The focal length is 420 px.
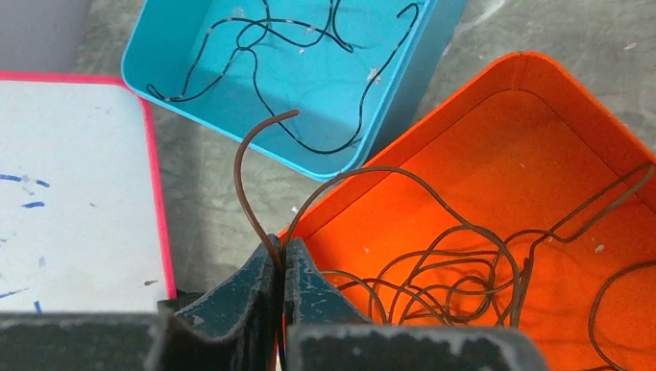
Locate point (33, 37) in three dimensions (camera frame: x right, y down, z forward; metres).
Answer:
(-0.267, -0.134, 0.359)

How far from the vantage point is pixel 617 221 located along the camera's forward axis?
0.716 feet

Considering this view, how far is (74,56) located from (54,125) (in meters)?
0.167

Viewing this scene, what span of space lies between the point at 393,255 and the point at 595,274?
10.4 centimetres

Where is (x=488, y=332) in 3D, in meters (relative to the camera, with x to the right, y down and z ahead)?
(0.013, 0.012, 0.034)

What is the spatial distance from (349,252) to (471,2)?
17.1cm

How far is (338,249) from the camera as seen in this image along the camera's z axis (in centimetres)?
26.6

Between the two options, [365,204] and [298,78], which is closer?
[365,204]

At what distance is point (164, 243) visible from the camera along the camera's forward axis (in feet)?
0.900

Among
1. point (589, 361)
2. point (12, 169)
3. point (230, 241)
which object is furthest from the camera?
point (230, 241)

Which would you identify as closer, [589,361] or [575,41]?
[589,361]

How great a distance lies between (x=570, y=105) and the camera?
0.673ft

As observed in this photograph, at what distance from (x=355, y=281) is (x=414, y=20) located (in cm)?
16.8

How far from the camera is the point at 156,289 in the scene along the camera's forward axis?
0.265 metres

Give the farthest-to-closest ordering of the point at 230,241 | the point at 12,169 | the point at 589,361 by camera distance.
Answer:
the point at 230,241
the point at 12,169
the point at 589,361

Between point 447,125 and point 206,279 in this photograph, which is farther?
point 206,279

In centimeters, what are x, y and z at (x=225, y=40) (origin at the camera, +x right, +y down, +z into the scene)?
(-7.9, -11.1, 31.6)

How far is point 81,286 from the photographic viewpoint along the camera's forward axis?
24.3cm

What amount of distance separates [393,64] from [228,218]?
0.511 feet

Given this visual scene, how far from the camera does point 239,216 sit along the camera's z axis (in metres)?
0.297

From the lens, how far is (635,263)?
21.3 cm

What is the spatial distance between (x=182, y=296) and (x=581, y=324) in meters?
0.230

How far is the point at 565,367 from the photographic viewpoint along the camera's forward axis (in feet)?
0.715
